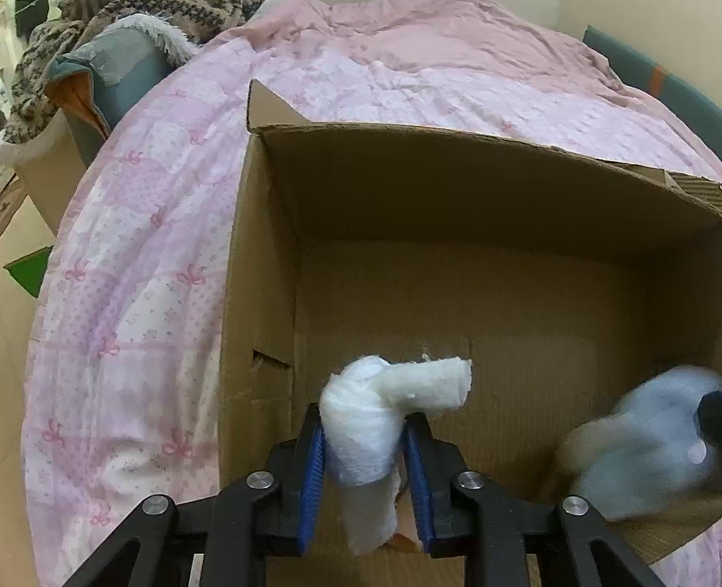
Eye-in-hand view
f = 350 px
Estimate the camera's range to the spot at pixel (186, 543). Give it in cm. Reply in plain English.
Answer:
In camera coordinates, the spot at pixel (186, 543) has a depth of 5.8 centimeters.
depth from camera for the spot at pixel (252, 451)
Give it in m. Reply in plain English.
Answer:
The camera sees the spot at pixel (252, 451) at a depth of 0.116 meters.
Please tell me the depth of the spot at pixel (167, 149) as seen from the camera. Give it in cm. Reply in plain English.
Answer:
In this image, the depth of the spot at pixel (167, 149) is roughly 30.5 centimeters.
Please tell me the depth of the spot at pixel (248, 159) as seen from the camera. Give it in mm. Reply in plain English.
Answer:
From where the picture was taken, the spot at pixel (248, 159) is about 119 millimeters away.
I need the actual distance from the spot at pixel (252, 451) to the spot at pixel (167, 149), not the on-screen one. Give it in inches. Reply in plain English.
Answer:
Measured in 3D, the distance from the spot at pixel (252, 451) to the spot at pixel (167, 149) is 12.8 inches.
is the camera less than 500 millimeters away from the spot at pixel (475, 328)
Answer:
Yes.
